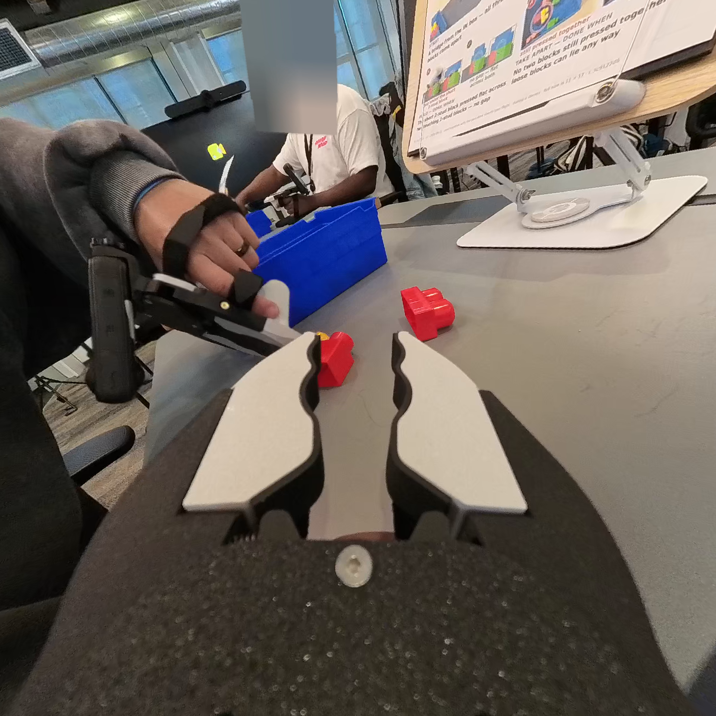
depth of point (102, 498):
61.6 in
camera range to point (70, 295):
13.2 in
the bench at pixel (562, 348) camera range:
8.7 in
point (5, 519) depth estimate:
8.7 in
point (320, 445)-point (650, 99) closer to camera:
point (320, 445)
